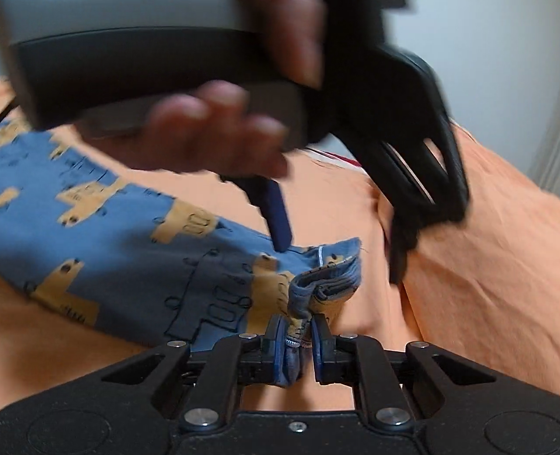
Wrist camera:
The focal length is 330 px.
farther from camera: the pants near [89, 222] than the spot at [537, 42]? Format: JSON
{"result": false}

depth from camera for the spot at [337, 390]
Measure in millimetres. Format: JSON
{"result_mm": 163}

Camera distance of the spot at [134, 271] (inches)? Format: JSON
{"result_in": 7.5}

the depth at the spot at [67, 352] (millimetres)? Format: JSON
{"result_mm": 128}

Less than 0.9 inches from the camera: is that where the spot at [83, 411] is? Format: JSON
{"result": false}

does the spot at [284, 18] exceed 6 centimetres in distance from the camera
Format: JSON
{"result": true}

